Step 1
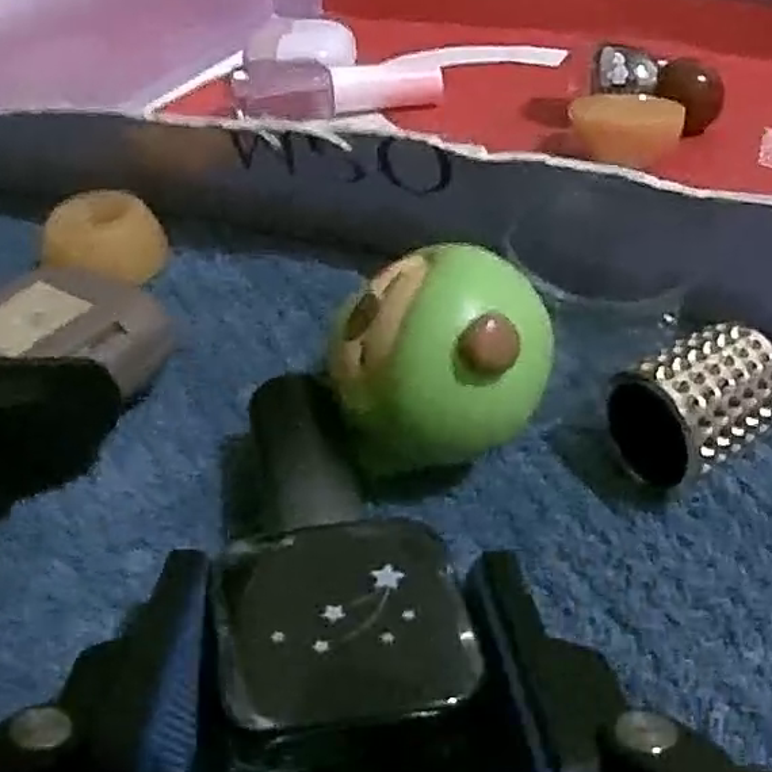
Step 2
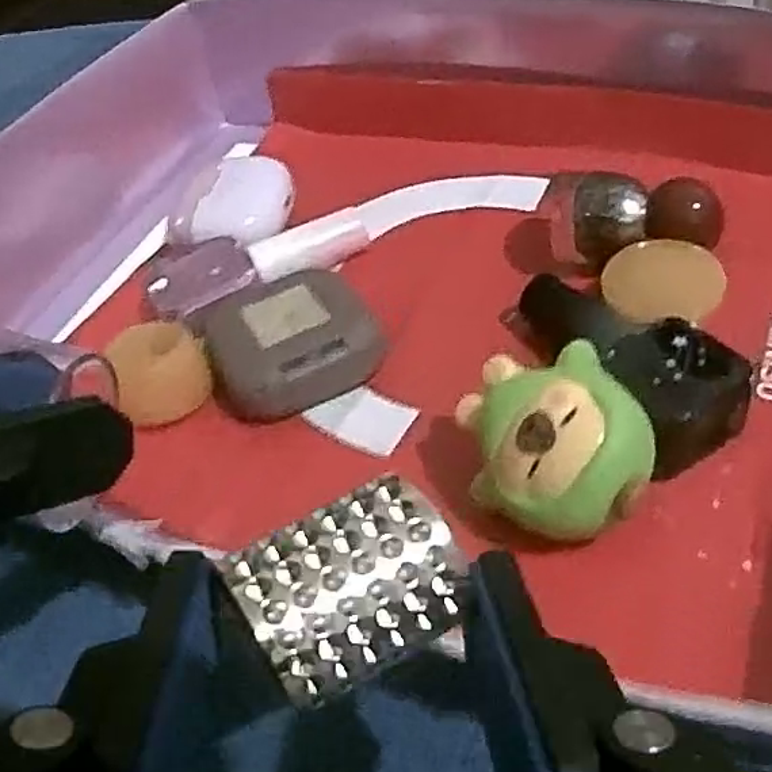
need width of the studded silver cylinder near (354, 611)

2.6 centimeters

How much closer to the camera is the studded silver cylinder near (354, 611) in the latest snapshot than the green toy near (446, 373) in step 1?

3.3 centimeters

